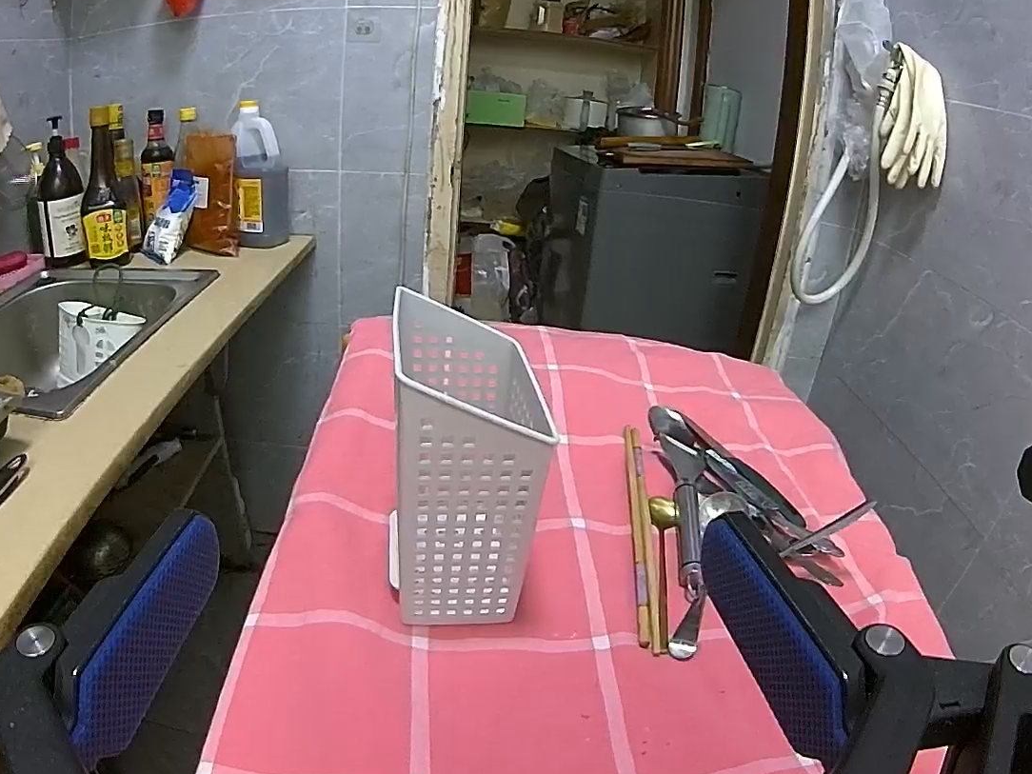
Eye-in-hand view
### Depth estimate for the white perforated utensil holder, please. Tell me briefly.
Close to 27.2 cm.

### I'm about to grab the white perforated utensil holder. How wide is it? Tell me briefly.
7.4 cm, roughly.

### What would a ruler say the white perforated utensil holder is, lengthwise? Answer in a sentence.
It's 18.4 cm long.

### Report the depth value at the counter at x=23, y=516. Tell me briefly.
Somewhere near 34.0 cm.

### How much is the distance from the white perforated utensil holder at x=470, y=478 to the open doorway at x=632, y=69? Tell me briefly.
226.5 cm

### In the actual world, the pink checked tablecloth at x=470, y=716 is how far from the sink at x=2, y=341? Tell me briefly.
Just about 84.9 cm.

